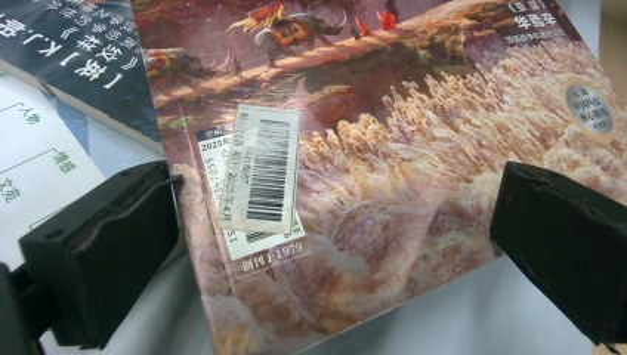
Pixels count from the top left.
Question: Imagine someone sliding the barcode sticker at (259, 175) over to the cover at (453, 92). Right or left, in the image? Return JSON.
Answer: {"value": "right"}

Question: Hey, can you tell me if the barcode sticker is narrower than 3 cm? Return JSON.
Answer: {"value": true}

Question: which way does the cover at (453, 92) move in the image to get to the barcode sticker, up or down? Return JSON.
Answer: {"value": "down"}

